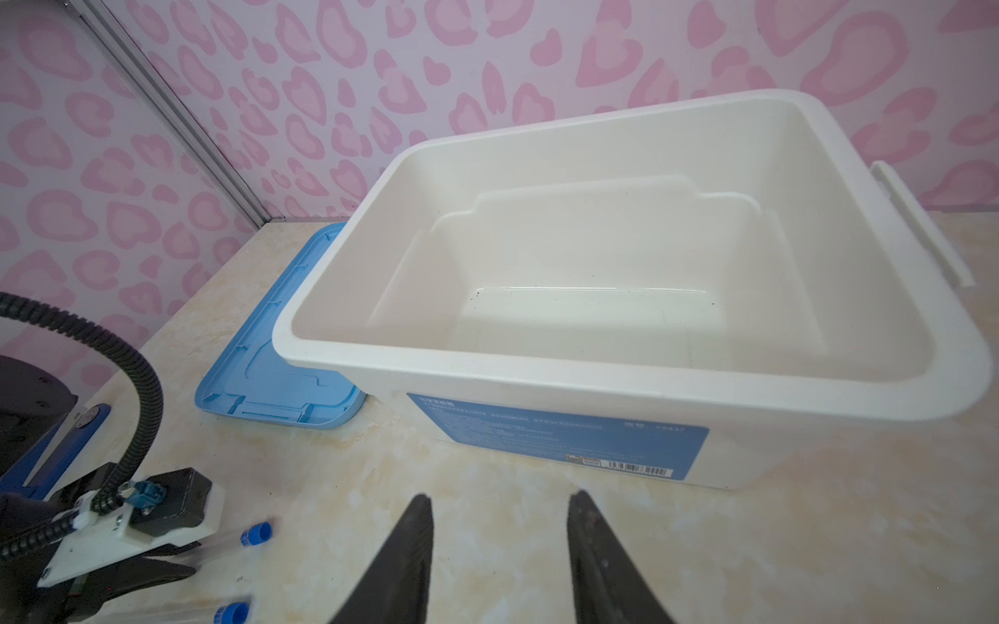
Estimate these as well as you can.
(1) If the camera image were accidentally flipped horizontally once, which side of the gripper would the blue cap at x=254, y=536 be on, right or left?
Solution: right
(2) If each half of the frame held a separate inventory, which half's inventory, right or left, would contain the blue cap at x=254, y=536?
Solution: left
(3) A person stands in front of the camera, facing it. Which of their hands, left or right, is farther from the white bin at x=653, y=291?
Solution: right
